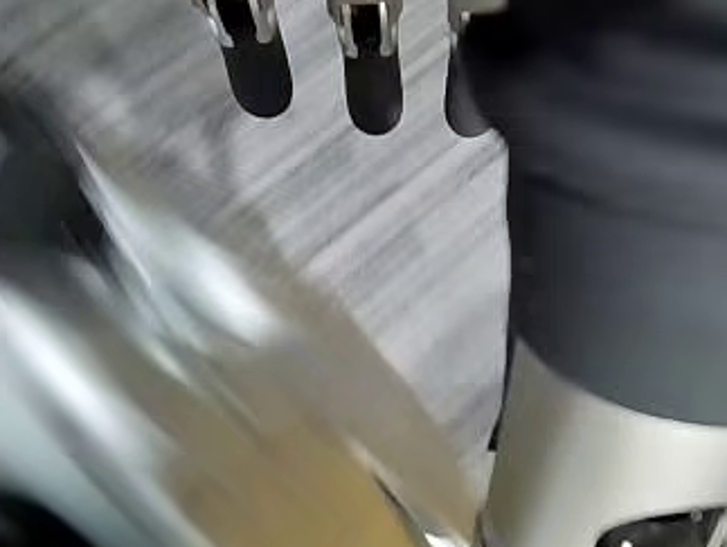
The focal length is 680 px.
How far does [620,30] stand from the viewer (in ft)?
0.192

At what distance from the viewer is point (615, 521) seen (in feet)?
0.297

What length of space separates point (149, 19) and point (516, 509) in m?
0.499

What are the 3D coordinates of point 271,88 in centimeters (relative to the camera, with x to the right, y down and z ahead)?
(-2.5, -5.2, 19.9)

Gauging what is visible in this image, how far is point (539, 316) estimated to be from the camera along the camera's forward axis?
8.1cm

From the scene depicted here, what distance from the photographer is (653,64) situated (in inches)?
2.28

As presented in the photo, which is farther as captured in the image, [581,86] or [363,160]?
[363,160]

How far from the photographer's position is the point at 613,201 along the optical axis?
0.215ft

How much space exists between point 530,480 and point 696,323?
0.038 m

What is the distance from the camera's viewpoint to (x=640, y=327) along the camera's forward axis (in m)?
0.073

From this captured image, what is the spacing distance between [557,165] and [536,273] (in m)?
0.015

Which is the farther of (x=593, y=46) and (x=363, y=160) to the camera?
(x=363, y=160)

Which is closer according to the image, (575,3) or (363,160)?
(575,3)

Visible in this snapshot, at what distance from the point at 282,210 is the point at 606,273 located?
1.599ft

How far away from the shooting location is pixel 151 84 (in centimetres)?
51.7

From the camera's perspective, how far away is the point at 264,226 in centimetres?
54.2

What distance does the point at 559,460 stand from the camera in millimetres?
89

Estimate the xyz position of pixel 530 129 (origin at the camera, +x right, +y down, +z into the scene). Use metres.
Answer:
(0.017, -0.015, 0.067)

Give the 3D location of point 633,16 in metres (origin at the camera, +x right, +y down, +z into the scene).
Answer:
(0.024, -0.022, 0.057)

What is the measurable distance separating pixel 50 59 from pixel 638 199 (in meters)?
0.511
